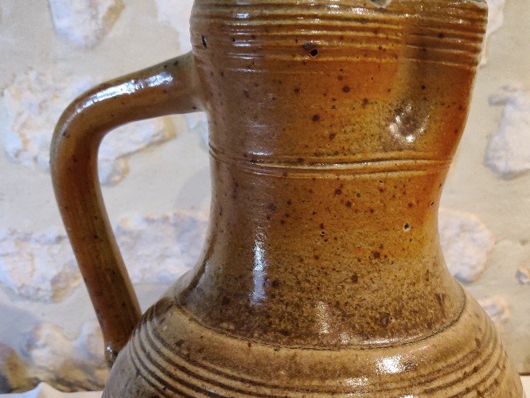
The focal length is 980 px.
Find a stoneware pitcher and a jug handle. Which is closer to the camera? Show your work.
Stoneware pitcher: pixel (305, 340), depth ≈ 36.9 cm
Jug handle: pixel (87, 190), depth ≈ 43.4 cm
Depths: 36.9 < 43.4
Answer: stoneware pitcher
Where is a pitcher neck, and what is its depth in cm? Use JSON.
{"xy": [329, 158], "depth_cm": 35.8}
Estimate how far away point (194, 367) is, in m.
0.378
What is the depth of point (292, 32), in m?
0.341
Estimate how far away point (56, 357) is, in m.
0.724
